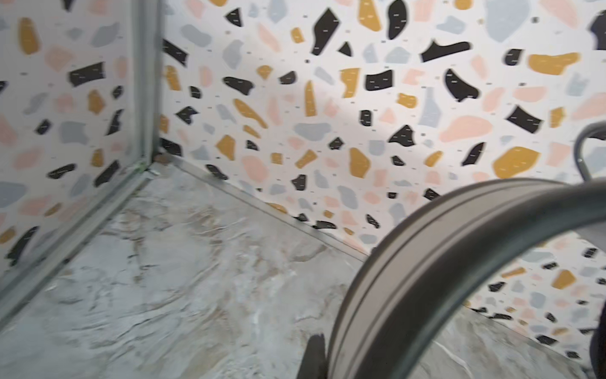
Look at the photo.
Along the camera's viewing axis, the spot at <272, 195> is 0.619 meters out.
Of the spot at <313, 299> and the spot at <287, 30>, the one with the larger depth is the spot at <313, 299>.
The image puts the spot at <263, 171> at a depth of 0.584 meters.
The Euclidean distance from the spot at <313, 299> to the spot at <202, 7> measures 0.463 meters.
